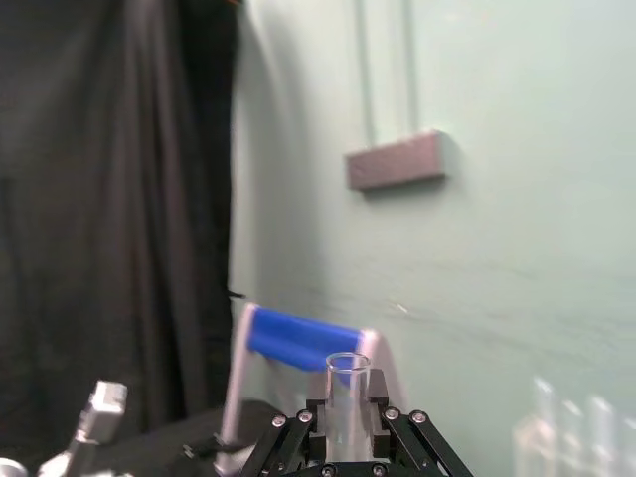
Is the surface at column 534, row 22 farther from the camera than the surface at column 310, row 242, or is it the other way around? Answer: the surface at column 310, row 242
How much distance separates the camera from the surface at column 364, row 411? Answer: 14.9 cm
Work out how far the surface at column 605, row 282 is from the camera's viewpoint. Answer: 59.9 cm
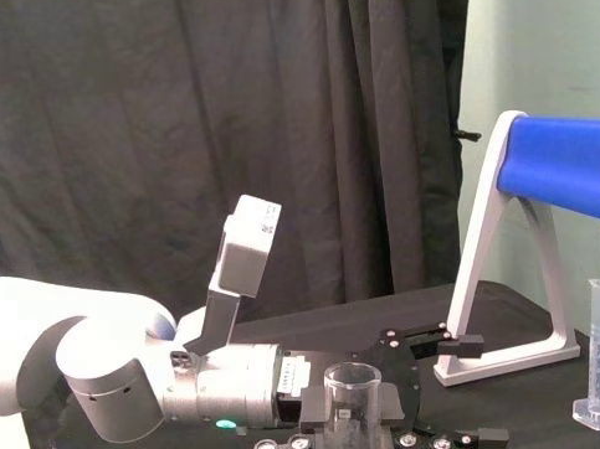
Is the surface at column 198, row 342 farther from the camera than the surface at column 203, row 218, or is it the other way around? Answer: the surface at column 203, row 218
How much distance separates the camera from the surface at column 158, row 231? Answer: 117.7 cm
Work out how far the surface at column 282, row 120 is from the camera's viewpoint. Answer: 111.2 cm
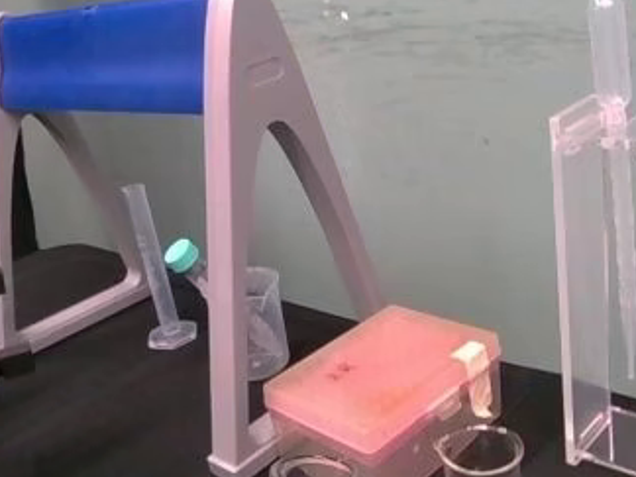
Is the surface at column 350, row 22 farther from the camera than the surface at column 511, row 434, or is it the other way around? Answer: the surface at column 350, row 22
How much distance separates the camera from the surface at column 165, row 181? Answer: 123.0 cm
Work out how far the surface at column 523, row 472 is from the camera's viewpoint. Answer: 42.3 cm
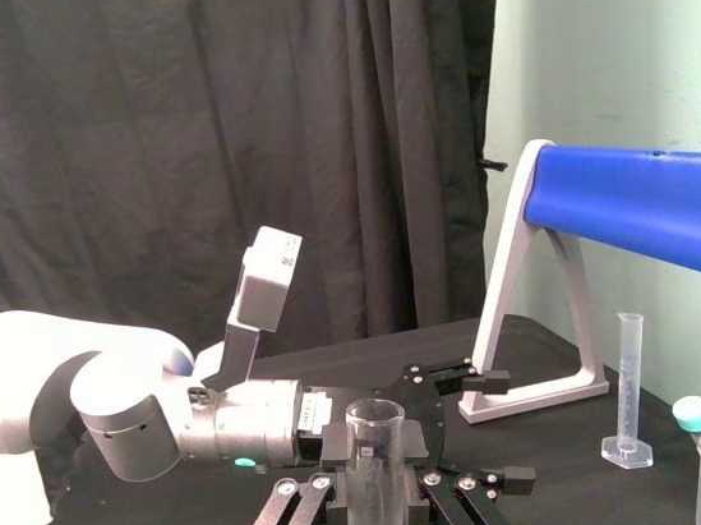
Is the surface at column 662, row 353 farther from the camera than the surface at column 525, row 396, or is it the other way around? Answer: the surface at column 662, row 353
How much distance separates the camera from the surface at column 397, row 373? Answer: 63.2 cm
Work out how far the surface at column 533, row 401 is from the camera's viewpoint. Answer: 52.5 cm
